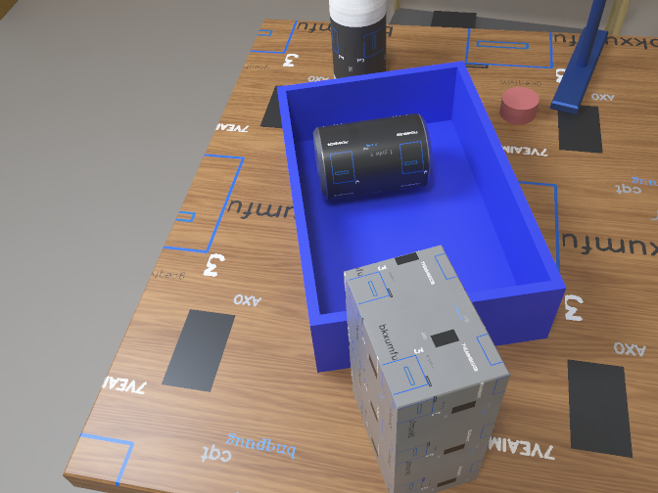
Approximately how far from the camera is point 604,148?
2.312ft

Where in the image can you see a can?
(373, 156)

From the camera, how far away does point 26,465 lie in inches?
47.71

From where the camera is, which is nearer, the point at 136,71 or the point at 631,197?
the point at 631,197

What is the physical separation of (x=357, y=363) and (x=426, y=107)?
0.36 m

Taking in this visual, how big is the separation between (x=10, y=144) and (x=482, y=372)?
1769mm

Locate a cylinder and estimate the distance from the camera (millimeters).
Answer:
(519, 106), 724 millimeters

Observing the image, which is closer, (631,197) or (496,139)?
(496,139)

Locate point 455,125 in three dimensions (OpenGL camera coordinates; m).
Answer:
(0.142, 0.135, -0.729)

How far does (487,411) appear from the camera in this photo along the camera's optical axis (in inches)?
15.48

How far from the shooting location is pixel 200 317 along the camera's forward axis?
59.9 centimetres

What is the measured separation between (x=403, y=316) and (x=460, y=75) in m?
0.38

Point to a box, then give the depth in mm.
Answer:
(422, 371), 366 mm

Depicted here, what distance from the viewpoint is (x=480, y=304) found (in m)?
0.51

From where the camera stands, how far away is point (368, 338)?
38.6 cm

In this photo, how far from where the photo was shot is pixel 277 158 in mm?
727

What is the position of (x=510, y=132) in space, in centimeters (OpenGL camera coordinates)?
(20.3, 12.7, -72.9)

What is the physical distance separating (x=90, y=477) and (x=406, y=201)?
38.7 centimetres

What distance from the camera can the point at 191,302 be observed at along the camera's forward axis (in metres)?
0.61

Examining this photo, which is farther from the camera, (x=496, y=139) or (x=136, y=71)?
(x=136, y=71)
